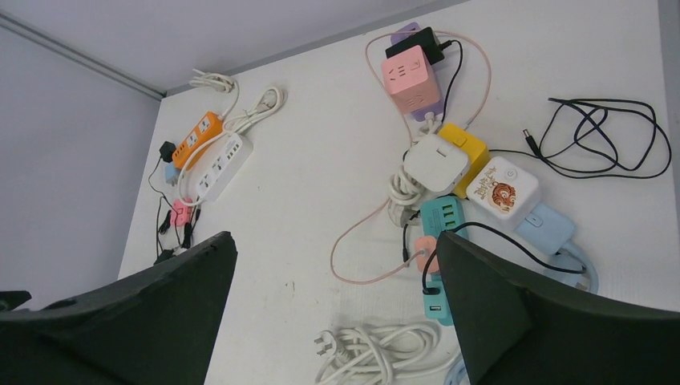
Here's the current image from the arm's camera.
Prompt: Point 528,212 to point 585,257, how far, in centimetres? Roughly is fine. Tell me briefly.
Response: Point 528,212 and point 585,257 sit about 7 cm from each other.

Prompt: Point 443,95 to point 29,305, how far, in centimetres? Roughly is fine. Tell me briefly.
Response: Point 443,95 and point 29,305 sit about 101 cm from each other.

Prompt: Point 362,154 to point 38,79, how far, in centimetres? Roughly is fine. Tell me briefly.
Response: Point 362,154 and point 38,79 sit about 82 cm from each other.

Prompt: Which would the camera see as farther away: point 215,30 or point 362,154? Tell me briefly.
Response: Of point 215,30 and point 362,154, the one sitting further away is point 215,30.

